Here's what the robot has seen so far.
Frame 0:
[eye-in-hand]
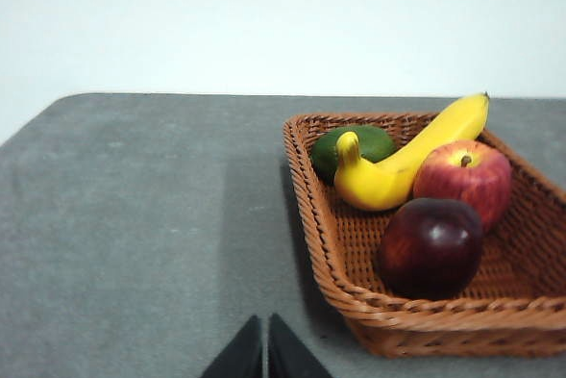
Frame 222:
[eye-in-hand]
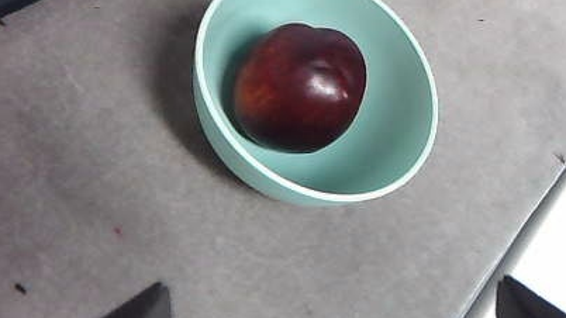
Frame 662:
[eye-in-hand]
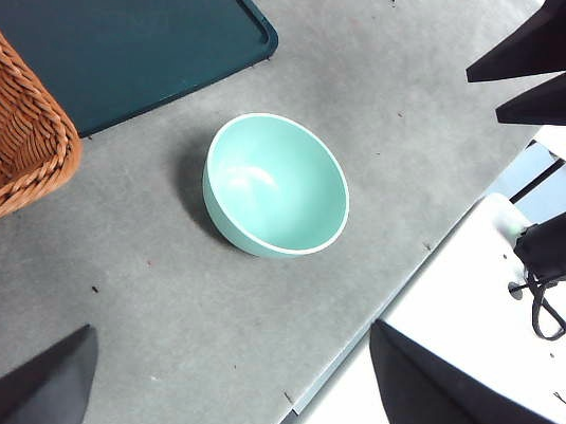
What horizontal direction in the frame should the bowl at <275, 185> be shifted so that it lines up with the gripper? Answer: left
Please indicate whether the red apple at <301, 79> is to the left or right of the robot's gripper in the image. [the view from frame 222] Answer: left
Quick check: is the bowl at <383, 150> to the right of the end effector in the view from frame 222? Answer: yes
